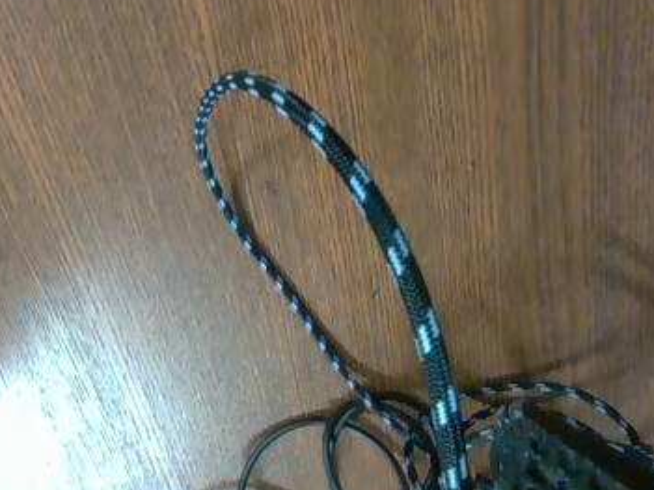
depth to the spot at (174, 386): 10.3 inches
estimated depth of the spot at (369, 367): 10.7 inches
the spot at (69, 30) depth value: 7.5 inches
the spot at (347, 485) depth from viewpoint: 11.9 inches
